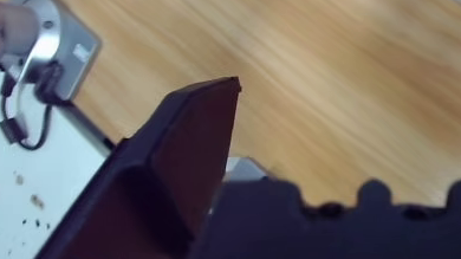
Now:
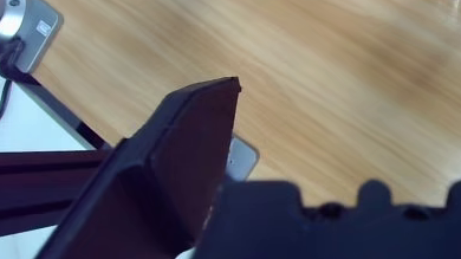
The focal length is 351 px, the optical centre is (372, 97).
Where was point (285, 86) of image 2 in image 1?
[345, 142]
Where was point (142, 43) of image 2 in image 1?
[187, 77]
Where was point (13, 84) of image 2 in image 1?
[54, 110]
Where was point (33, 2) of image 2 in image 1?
[69, 23]
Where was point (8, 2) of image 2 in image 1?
[42, 24]
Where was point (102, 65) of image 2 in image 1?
[145, 98]
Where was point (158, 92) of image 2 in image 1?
hidden
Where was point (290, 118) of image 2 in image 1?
[350, 179]
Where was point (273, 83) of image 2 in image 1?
[332, 136]
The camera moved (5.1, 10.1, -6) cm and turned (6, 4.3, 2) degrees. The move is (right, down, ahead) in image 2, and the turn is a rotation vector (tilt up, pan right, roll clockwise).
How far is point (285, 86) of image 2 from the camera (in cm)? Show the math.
In image 1: (345, 142)
Lens distortion: small
Without the rotation = (345, 142) rotated by (-6, -4.3, -2) degrees = (320, 182)
Disparity in y = 182 - 86 = 96 px
Pixels from centre = 182 - 97 = 85 px
Depth = (focal length * move down - pixels from centre * move ahead) / disparity = (351 * 10.1 - 85 * (-6)) / 96 = (3545.1 - (-510)) / 96 = 4055.1 / 96 = 42.2 cm
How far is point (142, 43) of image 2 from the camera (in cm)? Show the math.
In image 1: (187, 77)
Lens distortion: small
Without the rotation = (187, 77) rotated by (-6, -4.3, -2) degrees = (152, 121)
Disparity in y = 121 - 43 = 78 px
Pixels from centre = 121 - 97 = 24 px
Depth = (focal length * move down - pixels from centre * move ahead) / disparity = (351 * 10.1 - 24 * (-6)) / 78 = (3545.1 - (-144)) / 78 = 3689.1 / 78 = 47.3 cm
